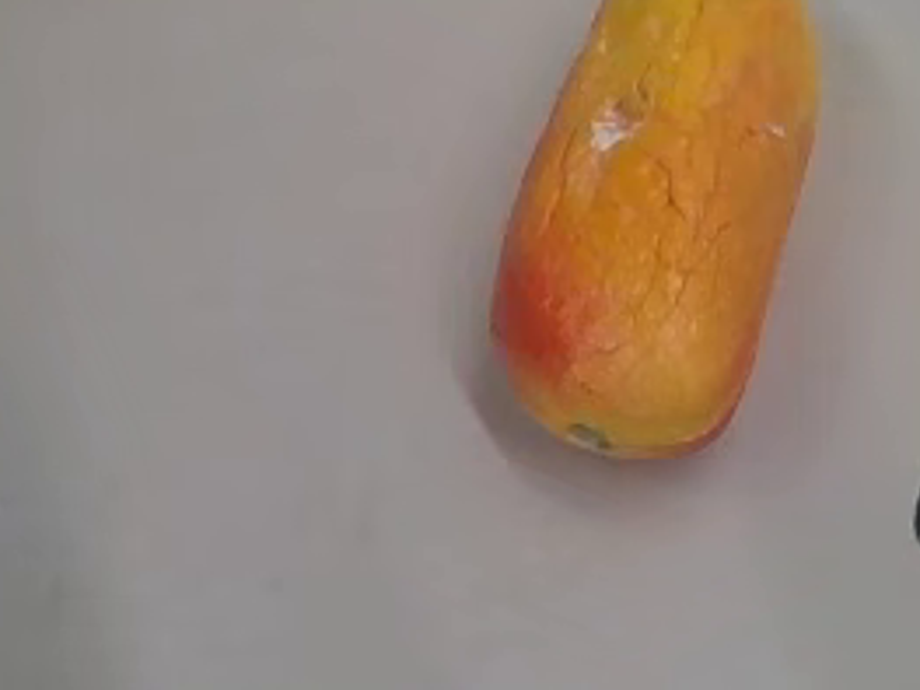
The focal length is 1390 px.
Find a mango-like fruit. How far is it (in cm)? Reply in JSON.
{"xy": [659, 187], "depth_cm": 22.7}
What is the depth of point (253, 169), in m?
0.288
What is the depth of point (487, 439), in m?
0.250
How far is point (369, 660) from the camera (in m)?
0.234
